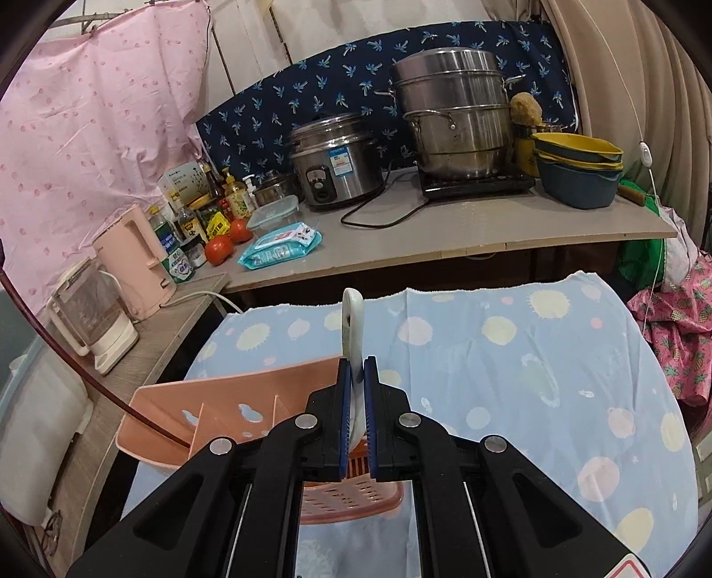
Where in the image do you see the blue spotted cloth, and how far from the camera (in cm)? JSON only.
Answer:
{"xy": [512, 356], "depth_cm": 27.0}

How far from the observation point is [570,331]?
0.26 metres

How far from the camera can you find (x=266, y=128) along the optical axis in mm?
867

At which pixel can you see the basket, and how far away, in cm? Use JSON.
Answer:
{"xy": [232, 414], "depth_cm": 17.5}

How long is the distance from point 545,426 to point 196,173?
1.28 meters

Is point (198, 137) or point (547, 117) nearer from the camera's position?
point (547, 117)

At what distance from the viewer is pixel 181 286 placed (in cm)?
59.8

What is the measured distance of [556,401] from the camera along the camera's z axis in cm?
20.8

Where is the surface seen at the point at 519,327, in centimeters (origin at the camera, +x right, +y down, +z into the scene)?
(19.8, 3.4, 29.7)

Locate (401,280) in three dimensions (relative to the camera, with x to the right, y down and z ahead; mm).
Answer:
(79, -33, 503)

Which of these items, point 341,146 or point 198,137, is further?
point 198,137

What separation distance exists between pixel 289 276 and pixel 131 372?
1.200ft

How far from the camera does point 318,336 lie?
0.38 m

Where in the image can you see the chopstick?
[80, 374]

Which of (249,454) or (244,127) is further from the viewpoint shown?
(244,127)

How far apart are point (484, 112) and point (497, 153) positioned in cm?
10.5

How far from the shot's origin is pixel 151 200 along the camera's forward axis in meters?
0.73

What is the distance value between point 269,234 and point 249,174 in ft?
1.66

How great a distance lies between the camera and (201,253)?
0.75 metres

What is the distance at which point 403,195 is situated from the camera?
2.314ft
